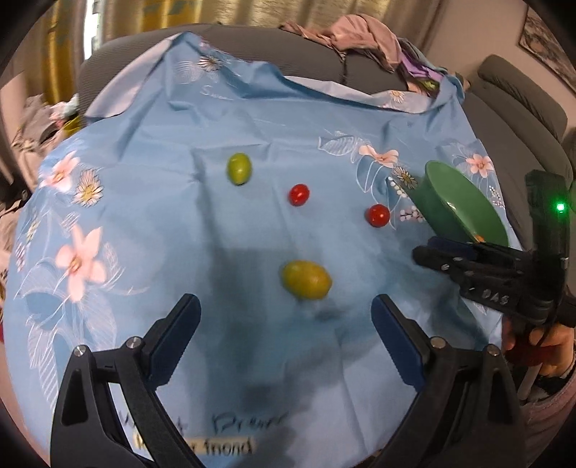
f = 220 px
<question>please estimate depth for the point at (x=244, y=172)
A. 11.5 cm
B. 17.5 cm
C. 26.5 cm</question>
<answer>C</answer>
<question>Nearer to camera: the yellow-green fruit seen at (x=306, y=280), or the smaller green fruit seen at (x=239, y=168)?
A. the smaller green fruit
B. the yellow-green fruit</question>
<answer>B</answer>
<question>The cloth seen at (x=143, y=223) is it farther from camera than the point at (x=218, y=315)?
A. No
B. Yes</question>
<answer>B</answer>
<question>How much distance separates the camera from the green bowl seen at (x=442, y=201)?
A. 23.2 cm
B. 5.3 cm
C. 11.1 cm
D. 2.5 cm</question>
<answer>A</answer>
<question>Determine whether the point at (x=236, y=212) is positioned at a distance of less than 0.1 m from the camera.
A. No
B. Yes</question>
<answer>A</answer>
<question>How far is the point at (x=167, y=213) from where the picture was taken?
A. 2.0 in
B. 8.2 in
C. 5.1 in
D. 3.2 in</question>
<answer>B</answer>
